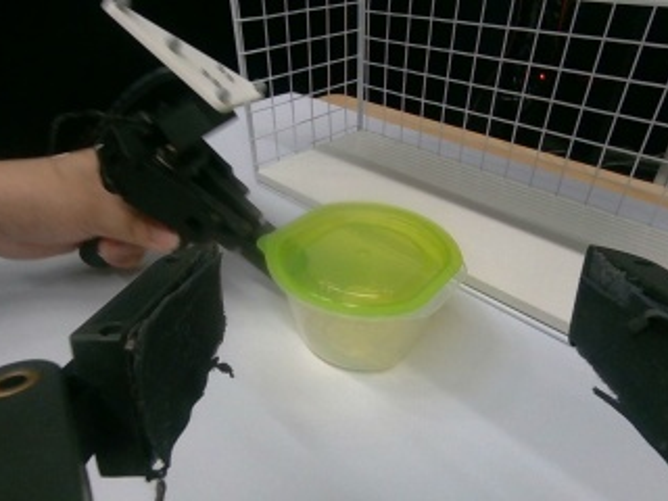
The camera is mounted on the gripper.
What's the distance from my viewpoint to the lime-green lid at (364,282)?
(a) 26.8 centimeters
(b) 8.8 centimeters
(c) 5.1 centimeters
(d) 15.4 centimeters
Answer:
a
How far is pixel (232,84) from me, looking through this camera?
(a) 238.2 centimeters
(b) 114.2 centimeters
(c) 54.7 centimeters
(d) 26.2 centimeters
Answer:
d
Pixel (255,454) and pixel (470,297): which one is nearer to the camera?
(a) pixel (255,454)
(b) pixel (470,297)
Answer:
a
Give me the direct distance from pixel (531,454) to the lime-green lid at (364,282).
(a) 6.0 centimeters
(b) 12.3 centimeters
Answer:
b
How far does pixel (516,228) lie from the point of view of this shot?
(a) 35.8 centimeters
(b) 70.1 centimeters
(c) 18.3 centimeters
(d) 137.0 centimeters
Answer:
a
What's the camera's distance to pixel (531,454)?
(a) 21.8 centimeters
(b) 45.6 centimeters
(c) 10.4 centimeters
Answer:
a
